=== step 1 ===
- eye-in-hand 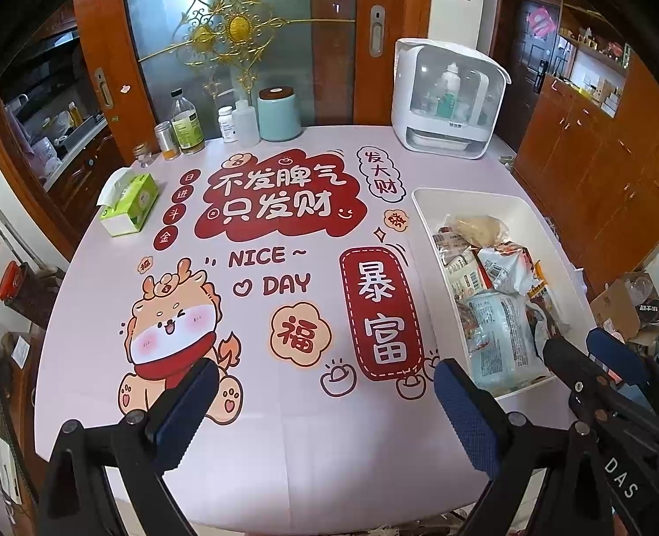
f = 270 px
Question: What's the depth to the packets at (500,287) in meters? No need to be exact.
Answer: approximately 0.33 m

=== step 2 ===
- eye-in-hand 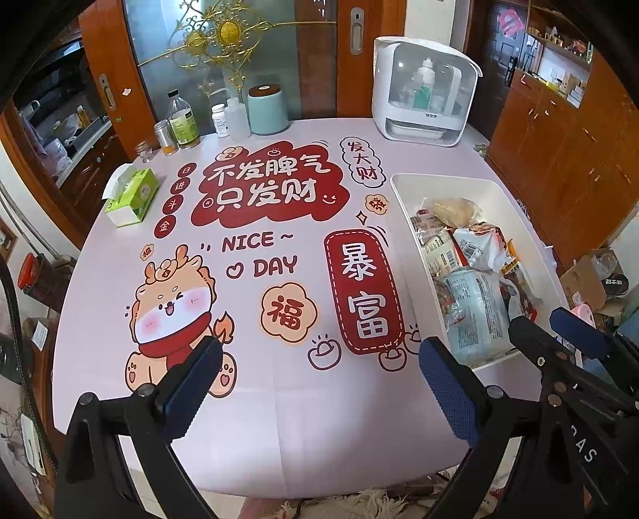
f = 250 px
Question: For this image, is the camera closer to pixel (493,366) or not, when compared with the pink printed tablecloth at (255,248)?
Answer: yes

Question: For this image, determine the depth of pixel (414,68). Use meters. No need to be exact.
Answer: approximately 0.42 m

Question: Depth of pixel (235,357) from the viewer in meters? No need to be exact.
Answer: approximately 0.31 m

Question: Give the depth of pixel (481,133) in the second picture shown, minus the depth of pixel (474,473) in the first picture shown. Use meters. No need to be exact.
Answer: 1.97 m

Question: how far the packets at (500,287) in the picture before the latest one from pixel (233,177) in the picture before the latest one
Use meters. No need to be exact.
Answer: approximately 0.56 m

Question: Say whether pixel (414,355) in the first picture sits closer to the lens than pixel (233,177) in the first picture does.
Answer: yes

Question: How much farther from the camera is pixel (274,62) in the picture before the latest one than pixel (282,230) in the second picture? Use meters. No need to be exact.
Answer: 0.14 m

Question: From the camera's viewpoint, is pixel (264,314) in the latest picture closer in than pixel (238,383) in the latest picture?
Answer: no

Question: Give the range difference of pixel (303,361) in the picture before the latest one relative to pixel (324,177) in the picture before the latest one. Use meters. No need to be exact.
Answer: approximately -0.22 m

